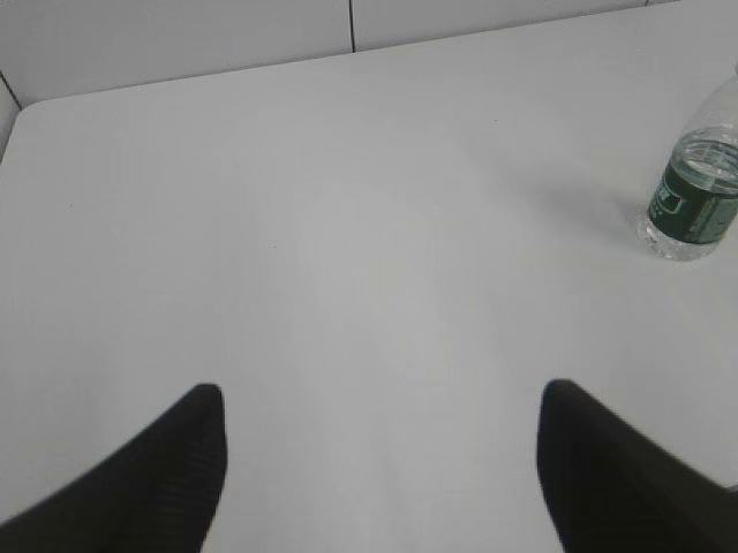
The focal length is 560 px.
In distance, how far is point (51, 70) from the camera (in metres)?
0.639

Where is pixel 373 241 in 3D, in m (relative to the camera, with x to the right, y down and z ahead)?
(0.001, -0.017, 0.490)

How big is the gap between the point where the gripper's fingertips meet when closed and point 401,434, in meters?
0.264

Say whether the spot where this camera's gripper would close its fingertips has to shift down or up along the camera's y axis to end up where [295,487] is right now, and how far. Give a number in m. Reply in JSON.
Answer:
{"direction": "down", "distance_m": 0.108}

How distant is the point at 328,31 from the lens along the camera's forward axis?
670 millimetres

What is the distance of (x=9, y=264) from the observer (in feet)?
1.607

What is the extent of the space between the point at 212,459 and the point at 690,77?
26.50 inches

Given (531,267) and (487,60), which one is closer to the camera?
(531,267)

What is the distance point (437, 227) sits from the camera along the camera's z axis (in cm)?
49.7

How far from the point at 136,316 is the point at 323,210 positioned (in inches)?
7.14

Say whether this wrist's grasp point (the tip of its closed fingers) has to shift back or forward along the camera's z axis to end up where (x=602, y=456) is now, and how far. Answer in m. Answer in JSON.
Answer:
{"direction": "back", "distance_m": 0.030}

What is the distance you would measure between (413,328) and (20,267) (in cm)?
33.9

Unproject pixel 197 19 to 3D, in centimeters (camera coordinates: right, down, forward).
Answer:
(-19.3, -26.7, 62.9)

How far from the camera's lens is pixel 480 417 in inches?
14.82

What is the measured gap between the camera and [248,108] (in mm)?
631

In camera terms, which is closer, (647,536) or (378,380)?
(647,536)

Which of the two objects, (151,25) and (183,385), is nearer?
(183,385)

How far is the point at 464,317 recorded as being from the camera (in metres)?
0.432

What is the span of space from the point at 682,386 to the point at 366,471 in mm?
219

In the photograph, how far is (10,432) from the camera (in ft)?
1.259

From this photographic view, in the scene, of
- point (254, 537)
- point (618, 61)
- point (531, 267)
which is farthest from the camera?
point (618, 61)

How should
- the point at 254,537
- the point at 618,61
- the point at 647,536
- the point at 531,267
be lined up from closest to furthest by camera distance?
1. the point at 647,536
2. the point at 254,537
3. the point at 531,267
4. the point at 618,61

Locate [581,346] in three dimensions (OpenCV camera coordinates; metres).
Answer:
(0.151, 0.062, 0.409)

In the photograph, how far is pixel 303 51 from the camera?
0.682 metres

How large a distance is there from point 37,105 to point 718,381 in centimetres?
72.3

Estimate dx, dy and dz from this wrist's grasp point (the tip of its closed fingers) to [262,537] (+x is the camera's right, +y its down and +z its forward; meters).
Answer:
(-0.066, 0.129, 0.213)

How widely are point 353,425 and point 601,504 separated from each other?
0.980 feet
